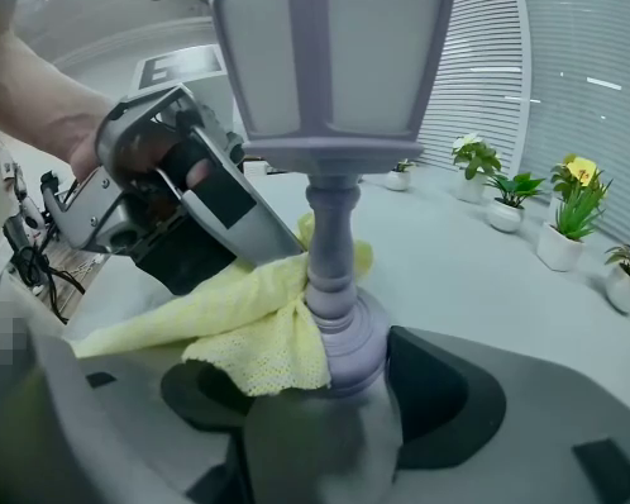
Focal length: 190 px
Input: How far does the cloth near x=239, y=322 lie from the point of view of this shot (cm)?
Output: 8.5
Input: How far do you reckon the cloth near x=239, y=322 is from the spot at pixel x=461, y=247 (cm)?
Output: 24.8
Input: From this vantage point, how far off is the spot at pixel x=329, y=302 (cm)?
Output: 8.0
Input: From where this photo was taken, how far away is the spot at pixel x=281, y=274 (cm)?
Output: 9.3
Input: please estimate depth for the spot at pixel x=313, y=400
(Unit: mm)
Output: 89
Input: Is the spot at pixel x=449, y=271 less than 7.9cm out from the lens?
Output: nope
